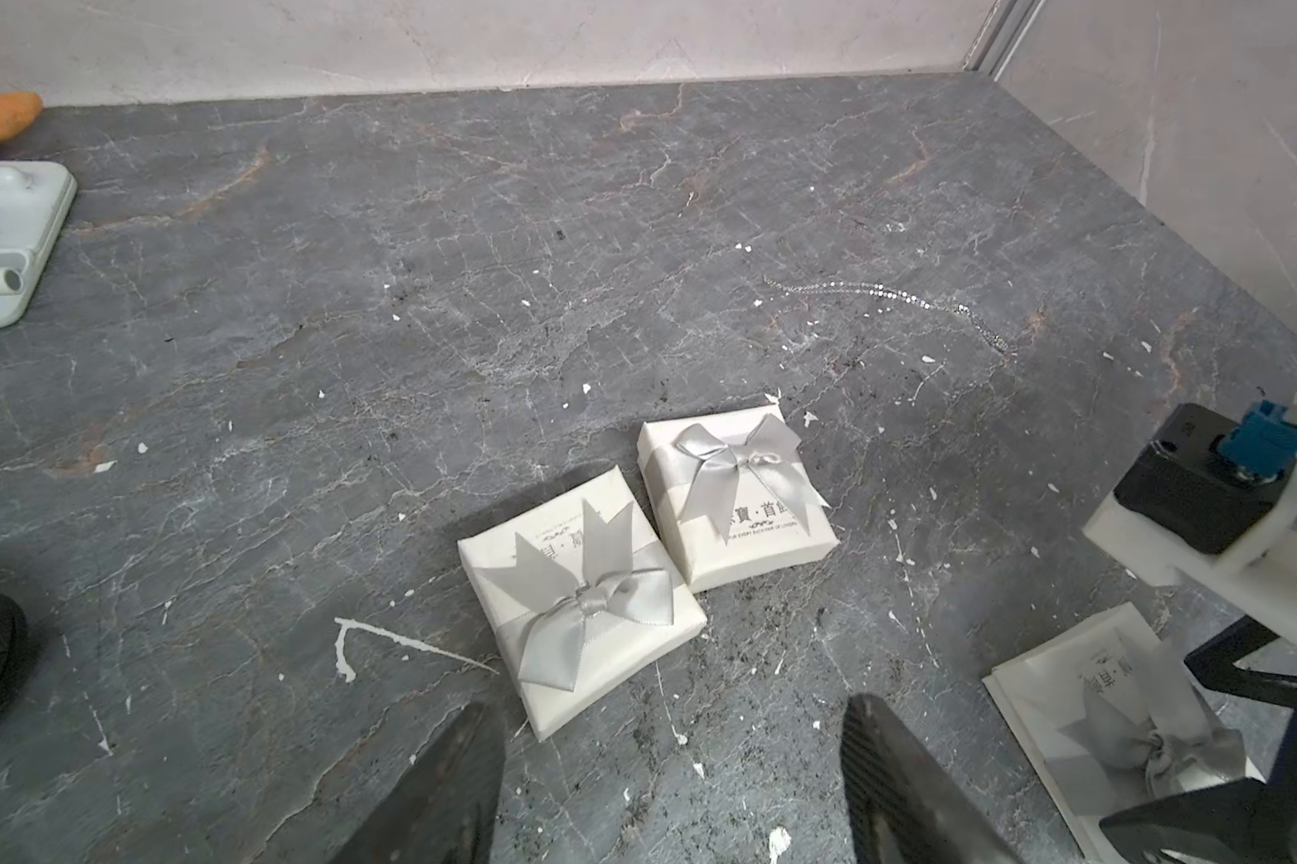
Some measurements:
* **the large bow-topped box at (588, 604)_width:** 7 centimetres
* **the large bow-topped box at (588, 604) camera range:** 21 centimetres
